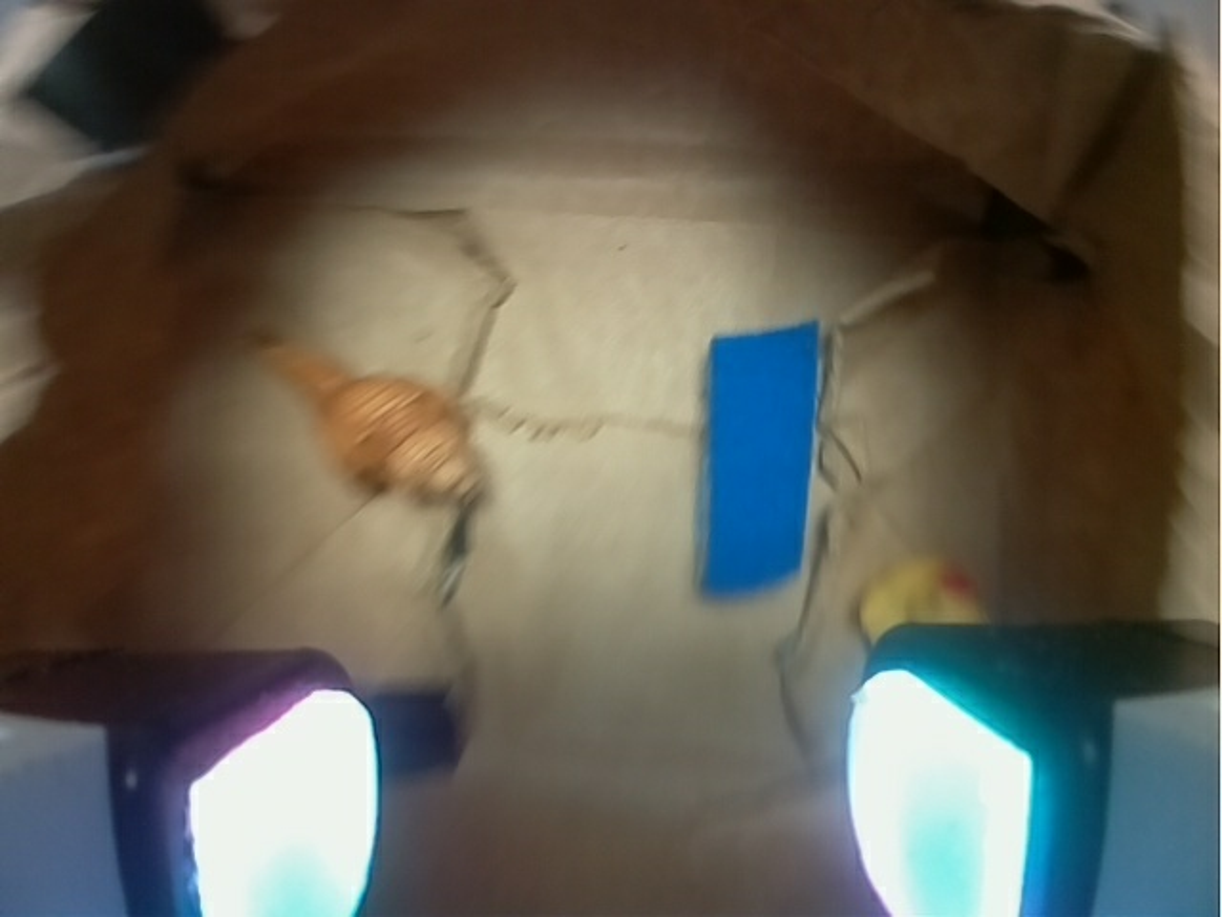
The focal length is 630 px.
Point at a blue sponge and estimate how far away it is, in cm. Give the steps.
Position in the image: (762, 461)
Edges: (753, 593), (768, 332)
Size in the image = √((768 - 753)² + (593 - 332)²) = 261 px
True size ≈ 7.1 cm
Depth = focal length · true size / size in the image = 630 · 7.1 / 261 = 17.1 cm
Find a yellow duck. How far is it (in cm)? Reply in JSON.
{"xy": [921, 598], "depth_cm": 16.2}
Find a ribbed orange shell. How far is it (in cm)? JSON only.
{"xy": [398, 436], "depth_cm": 16.1}
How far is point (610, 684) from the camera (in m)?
0.175
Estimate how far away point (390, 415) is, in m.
0.162
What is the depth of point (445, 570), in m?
0.178
